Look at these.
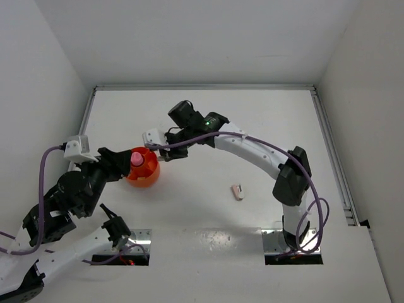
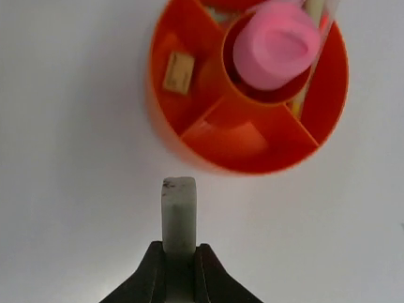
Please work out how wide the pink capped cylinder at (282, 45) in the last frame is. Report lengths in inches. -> 1.6 in
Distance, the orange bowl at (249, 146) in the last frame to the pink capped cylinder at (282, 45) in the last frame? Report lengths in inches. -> 5.4 in
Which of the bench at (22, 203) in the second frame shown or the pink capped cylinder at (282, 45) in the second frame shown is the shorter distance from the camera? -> the pink capped cylinder
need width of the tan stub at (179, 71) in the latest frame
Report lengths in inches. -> 0.8 in
